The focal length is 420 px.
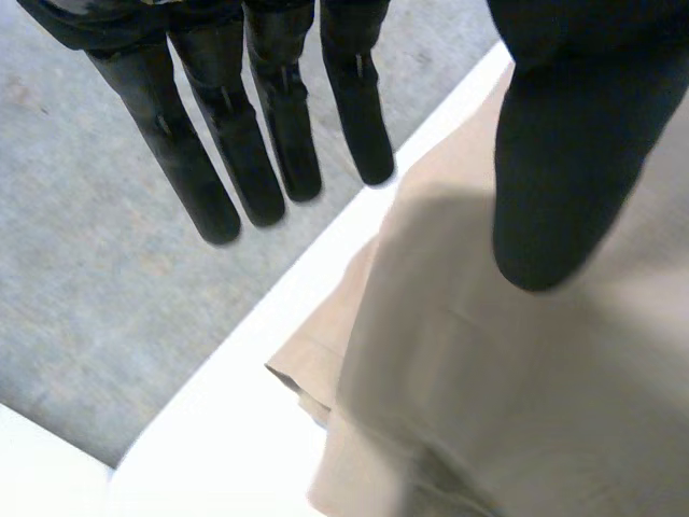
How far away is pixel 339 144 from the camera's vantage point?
0.658m

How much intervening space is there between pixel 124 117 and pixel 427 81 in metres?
0.462

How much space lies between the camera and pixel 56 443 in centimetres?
55.3

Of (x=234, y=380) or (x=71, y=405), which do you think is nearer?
(x=234, y=380)

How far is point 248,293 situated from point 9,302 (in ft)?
1.004

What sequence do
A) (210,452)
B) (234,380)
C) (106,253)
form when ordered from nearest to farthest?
(210,452) < (234,380) < (106,253)

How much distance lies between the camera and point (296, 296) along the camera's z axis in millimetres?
537

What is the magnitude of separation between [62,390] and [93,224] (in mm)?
234

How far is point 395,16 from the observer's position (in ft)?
2.164

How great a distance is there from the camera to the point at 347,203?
67.2 centimetres

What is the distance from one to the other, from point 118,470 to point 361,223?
1.539ft

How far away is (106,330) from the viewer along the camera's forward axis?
1.923ft

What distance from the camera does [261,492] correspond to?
0.276 meters

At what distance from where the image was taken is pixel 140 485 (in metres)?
0.460

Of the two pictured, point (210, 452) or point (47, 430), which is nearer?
point (210, 452)

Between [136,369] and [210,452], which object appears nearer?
[210,452]

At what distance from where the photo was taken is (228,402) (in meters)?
0.436

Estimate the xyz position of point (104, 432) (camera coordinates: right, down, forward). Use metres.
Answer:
(-0.346, 0.245, 0.603)

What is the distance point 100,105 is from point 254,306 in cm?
34.2

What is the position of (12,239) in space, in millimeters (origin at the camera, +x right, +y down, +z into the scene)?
(-428, -29, 537)

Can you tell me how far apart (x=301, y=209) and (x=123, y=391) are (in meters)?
0.371

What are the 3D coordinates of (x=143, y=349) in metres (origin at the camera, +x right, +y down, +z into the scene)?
(-0.290, 0.126, 0.604)

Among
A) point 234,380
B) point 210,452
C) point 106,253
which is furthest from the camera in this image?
point 106,253
